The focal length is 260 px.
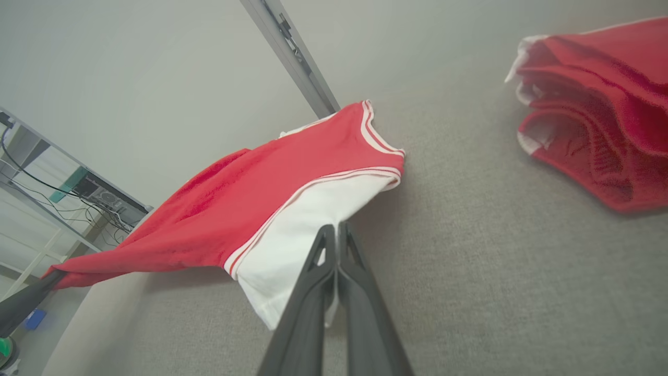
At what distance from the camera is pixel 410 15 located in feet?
1.74

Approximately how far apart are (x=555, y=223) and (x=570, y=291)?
1.68 inches

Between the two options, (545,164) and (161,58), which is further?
(161,58)

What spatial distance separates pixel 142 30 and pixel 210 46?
168 millimetres

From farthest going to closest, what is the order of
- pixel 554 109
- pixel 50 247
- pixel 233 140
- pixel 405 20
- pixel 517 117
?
pixel 50 247, pixel 233 140, pixel 405 20, pixel 517 117, pixel 554 109

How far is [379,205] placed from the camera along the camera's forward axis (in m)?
0.23

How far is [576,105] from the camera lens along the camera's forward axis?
0.15 m

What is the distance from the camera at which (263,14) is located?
568 millimetres

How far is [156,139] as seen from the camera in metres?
0.86

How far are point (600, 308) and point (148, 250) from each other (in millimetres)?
342

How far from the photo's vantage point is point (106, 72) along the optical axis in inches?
27.49

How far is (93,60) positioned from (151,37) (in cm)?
21.4

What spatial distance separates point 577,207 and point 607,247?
0.096 ft

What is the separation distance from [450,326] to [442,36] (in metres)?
0.62

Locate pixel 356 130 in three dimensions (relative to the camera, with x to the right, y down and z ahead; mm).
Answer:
(27, -95, 308)

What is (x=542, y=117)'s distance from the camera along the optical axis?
0.17 metres

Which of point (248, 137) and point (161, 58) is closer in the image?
point (161, 58)

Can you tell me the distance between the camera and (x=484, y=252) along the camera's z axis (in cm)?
16.7

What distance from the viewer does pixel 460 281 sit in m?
0.17

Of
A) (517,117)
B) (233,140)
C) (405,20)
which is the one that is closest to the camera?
(517,117)

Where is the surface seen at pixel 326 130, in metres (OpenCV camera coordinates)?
(-0.009, -0.099, 0.325)

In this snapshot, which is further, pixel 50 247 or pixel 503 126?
pixel 50 247

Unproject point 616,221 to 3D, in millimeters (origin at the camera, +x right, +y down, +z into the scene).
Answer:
(162, 7, 139)
